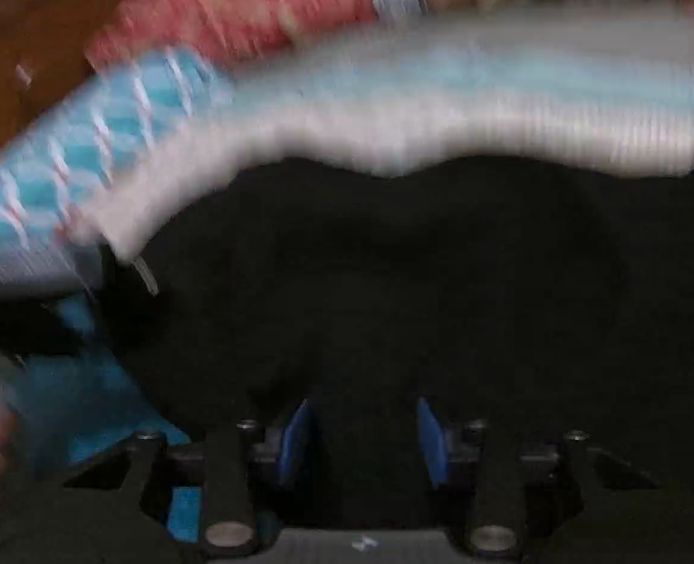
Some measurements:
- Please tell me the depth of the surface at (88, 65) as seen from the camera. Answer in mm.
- 829 mm
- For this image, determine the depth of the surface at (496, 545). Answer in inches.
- 2 in
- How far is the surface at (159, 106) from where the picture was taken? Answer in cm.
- 69 cm
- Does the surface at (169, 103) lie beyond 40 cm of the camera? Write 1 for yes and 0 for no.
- 1
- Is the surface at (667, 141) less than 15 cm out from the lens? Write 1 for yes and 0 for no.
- 0
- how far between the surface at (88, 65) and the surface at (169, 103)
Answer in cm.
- 37 cm
